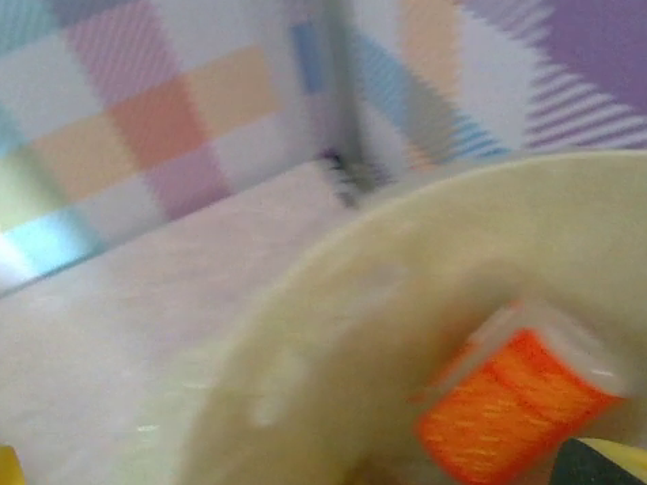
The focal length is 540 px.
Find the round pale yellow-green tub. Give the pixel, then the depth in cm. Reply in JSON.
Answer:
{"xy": [258, 390], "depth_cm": 18.6}

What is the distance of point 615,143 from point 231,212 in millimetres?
443

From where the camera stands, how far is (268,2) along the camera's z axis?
0.558 metres

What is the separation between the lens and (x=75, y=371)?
54.0 centimetres

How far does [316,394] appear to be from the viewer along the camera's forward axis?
22.3cm

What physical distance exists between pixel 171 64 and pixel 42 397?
0.373 m

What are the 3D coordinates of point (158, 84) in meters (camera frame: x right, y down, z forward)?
(-0.175, -0.167, 0.561)

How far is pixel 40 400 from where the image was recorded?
523 mm

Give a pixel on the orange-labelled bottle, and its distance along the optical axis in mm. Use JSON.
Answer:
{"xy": [517, 410], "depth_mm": 226}

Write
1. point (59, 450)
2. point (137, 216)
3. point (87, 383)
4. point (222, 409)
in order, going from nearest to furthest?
1. point (222, 409)
2. point (59, 450)
3. point (87, 383)
4. point (137, 216)

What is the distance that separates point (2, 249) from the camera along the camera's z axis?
598mm

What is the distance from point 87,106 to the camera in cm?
54.1

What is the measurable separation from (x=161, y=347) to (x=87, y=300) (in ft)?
0.422

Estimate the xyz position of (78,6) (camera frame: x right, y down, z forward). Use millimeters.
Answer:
(-225, -217, 480)

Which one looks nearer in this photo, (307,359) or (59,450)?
(307,359)

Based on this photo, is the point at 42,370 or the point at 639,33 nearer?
the point at 639,33

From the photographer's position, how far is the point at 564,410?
0.220 metres

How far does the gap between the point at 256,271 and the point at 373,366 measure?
13.80 inches

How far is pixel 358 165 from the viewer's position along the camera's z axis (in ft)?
2.296
